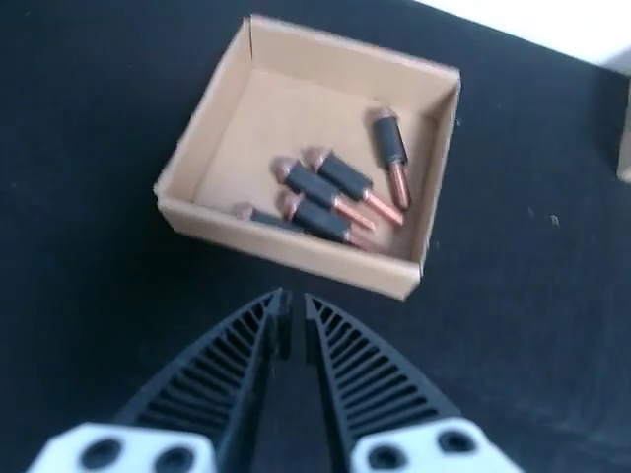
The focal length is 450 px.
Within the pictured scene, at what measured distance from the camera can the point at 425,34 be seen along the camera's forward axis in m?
0.39

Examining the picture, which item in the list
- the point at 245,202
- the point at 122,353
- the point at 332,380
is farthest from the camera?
the point at 245,202

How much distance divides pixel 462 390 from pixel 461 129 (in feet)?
0.64

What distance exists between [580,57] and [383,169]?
0.21 meters

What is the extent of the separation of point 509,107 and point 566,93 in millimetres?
54

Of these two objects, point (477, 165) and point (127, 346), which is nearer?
point (127, 346)

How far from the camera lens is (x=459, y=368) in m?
0.27

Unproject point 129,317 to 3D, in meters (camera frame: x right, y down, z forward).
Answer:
(-0.110, 0.053, 0.269)

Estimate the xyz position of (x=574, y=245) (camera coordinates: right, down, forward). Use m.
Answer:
(0.181, 0.011, 0.309)

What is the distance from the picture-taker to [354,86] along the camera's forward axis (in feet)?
1.10

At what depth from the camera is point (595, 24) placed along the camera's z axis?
0.35 m

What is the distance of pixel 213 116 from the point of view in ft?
1.01

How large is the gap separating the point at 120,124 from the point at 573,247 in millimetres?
333

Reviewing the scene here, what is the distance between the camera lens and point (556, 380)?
268mm

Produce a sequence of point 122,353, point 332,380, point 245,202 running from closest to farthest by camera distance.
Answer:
1. point 332,380
2. point 122,353
3. point 245,202

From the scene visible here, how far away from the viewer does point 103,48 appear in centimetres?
35.9

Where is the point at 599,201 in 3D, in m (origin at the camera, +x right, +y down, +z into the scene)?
(0.209, -0.021, 0.326)

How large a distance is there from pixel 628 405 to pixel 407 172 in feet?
0.65

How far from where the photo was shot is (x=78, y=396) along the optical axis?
0.25m

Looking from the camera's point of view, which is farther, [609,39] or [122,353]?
[609,39]

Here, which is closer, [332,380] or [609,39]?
[332,380]

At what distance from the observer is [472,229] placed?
12.23 inches

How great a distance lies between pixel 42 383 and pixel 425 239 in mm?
233
